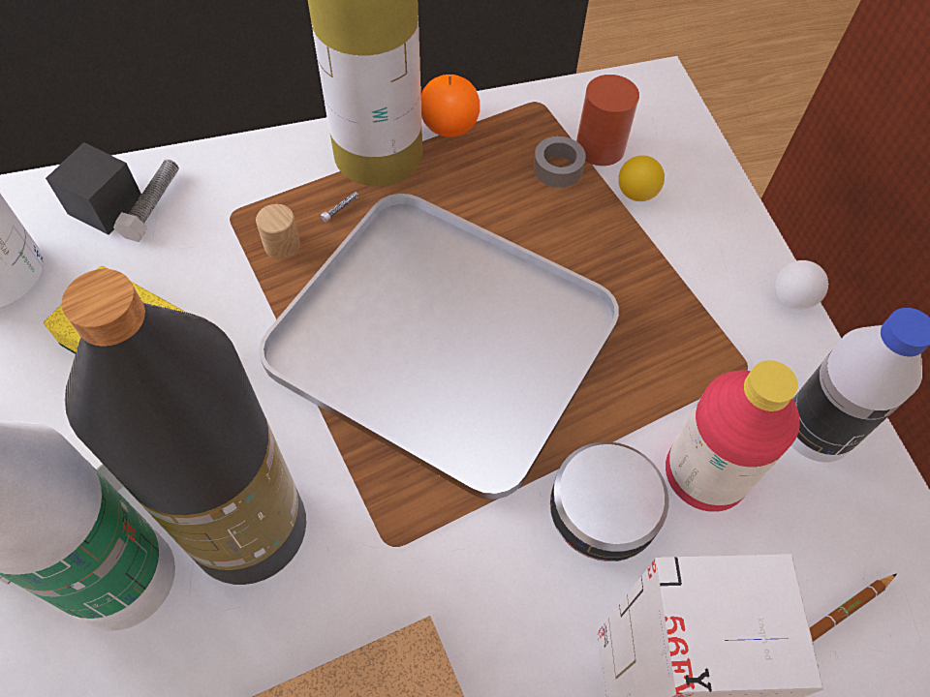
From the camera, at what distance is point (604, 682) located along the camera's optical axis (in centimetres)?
56.2

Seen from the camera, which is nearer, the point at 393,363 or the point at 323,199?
the point at 393,363

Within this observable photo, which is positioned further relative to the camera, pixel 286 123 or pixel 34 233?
pixel 286 123

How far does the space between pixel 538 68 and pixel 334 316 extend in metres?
0.669

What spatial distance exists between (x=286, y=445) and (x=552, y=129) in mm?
419

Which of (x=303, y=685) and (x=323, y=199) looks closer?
(x=303, y=685)

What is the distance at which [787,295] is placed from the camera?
70.9 centimetres

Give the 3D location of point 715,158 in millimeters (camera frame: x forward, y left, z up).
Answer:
(821, -250, 190)

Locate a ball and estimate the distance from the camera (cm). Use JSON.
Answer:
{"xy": [801, 285], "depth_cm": 69.9}

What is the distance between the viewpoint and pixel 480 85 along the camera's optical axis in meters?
1.211

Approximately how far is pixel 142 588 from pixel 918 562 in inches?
22.12

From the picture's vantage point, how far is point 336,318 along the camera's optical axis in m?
0.711

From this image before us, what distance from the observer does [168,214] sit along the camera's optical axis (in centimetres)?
77.0

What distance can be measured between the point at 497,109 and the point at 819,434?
0.450 m

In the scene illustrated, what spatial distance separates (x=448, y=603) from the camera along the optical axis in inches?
23.45

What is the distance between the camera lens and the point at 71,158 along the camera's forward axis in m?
0.737

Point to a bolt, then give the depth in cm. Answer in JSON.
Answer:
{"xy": [146, 202], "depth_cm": 75.4}

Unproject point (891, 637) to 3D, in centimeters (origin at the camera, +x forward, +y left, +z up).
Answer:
(59.0, -30.7, -20.8)

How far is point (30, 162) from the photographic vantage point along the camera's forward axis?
111.3 cm
